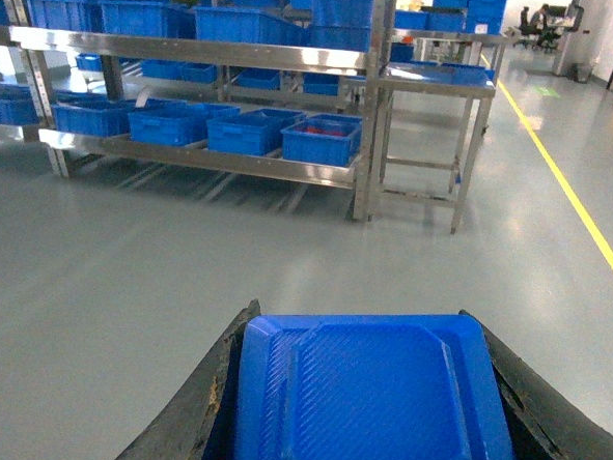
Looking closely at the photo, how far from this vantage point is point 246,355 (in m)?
0.07

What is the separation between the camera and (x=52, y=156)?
2.70 m

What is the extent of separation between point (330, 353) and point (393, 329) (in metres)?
0.01

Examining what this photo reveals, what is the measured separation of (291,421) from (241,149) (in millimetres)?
2270

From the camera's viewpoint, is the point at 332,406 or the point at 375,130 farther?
the point at 375,130

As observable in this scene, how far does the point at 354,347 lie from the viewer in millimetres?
72

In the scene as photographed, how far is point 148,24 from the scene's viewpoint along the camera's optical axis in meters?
2.03

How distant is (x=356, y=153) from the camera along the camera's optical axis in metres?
2.29

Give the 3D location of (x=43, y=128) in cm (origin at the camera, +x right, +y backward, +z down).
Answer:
(-154.9, -250.7, -59.6)

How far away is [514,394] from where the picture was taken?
0.219ft

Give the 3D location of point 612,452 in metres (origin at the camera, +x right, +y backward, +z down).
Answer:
(0.044, -0.058, 0.032)

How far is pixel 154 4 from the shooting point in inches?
77.77

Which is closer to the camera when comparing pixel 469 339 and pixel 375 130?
pixel 469 339

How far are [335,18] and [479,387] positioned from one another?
8.048ft

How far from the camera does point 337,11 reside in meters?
2.22

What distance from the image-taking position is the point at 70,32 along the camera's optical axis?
215.4 cm

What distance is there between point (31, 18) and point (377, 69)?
5.956 feet

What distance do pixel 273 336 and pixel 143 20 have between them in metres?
2.35

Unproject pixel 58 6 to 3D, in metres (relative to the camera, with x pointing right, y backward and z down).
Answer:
(-1.236, -2.135, -1.119)

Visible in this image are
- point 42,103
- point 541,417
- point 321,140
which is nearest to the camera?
point 541,417

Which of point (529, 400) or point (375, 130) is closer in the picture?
point (529, 400)

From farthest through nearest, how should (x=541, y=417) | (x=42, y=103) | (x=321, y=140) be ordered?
(x=42, y=103), (x=321, y=140), (x=541, y=417)
